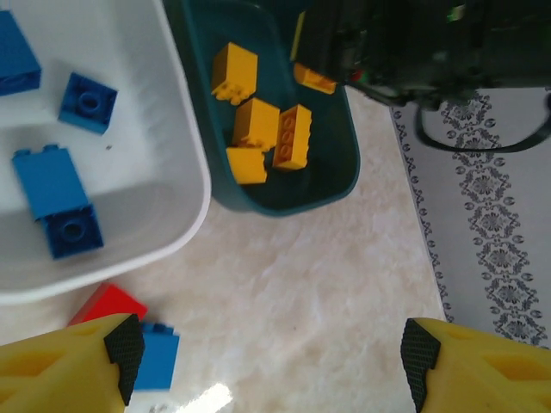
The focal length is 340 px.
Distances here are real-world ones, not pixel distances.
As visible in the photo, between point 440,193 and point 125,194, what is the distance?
1.660 ft

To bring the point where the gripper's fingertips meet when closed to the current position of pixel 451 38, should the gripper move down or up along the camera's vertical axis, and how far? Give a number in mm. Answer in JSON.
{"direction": "up", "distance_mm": 121}

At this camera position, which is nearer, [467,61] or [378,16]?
[467,61]

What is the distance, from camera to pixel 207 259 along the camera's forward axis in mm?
307

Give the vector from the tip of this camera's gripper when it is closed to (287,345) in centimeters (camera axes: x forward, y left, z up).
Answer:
(25.4, -1.8, -10.6)

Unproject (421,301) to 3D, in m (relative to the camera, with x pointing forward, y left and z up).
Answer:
(0.504, -0.227, -0.138)

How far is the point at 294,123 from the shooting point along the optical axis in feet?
1.159

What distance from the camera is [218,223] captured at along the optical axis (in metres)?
0.318

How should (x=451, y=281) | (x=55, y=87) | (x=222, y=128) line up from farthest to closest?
(x=451, y=281), (x=222, y=128), (x=55, y=87)

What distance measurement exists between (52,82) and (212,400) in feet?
0.939

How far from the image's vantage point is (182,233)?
0.231m

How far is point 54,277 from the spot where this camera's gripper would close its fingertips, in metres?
0.162

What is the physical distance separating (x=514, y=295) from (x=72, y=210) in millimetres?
610

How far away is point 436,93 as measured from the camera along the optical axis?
210mm

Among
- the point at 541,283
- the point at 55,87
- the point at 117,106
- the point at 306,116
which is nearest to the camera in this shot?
the point at 55,87

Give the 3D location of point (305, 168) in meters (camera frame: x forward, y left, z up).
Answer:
(0.384, -0.040, 0.047)

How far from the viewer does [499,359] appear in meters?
0.069

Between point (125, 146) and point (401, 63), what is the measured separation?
211 millimetres

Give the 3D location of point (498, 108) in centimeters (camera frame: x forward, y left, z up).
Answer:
(48.0, -32.7, 14.4)

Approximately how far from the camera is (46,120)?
0.794ft

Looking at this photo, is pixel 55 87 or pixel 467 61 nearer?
pixel 467 61

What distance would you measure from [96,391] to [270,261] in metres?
0.280

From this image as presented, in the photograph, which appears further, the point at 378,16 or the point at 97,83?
the point at 97,83

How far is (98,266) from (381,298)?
0.360 meters

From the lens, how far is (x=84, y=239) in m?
0.228

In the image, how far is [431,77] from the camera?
0.624ft

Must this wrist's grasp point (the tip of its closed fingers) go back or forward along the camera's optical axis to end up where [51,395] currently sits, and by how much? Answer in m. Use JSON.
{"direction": "back", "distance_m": 0.036}
